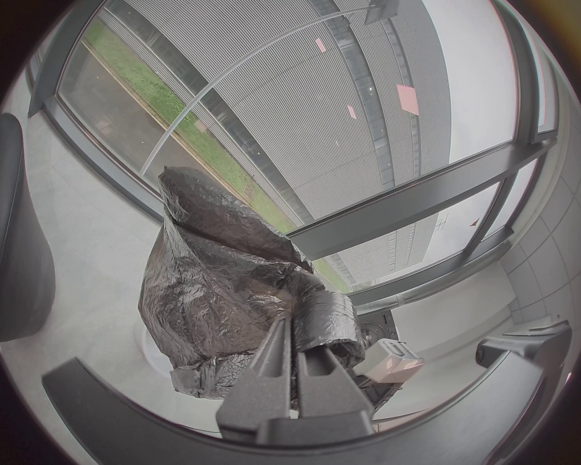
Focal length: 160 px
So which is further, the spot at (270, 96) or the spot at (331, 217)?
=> The spot at (331, 217).
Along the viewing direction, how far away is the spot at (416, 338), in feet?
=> 4.2 feet.
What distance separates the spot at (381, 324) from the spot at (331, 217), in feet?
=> 5.3 feet.
